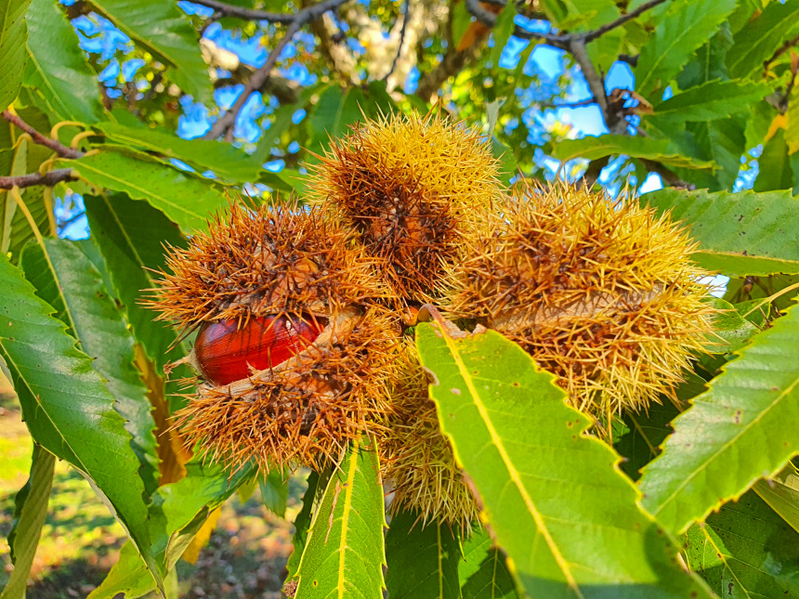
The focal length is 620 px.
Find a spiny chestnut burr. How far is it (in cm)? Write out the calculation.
Location: (588, 293)
Opposite edges: (478, 232), (694, 355)
Size in pixels = √((694 − 478)² + (355 − 232)²) = 249 px
Actual size ≈ 4.8 cm
Distance = focal length × actual size / size in pixels = 620 × 4.8 / 249 = 12.0 cm
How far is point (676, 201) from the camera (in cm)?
16.4
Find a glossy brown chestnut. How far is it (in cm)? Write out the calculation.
Location: (252, 345)
Opposite edges: (197, 358), (324, 326)
Size in pixels = √((324 − 197)² + (358 − 326)²) = 131 px
Actual size ≈ 2.8 cm
Distance = focal length × actual size / size in pixels = 620 × 2.8 / 131 = 13.3 cm
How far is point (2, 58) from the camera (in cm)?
16.1
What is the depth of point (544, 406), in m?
0.104
